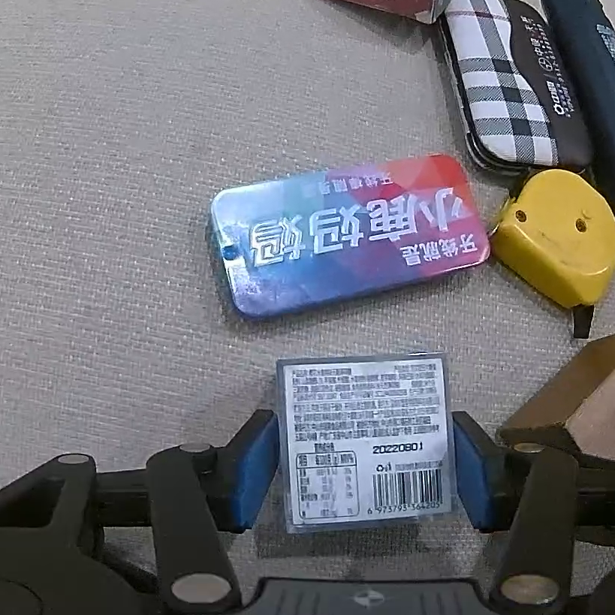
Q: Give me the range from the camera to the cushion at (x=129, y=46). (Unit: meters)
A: Its depth is about 0.191m.
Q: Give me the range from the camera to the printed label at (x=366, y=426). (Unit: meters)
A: Its depth is about 0.127m.
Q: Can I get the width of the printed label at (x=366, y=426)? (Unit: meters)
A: Maybe 0.038m.
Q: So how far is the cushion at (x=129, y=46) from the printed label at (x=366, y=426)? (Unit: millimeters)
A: Somewhere around 170mm.
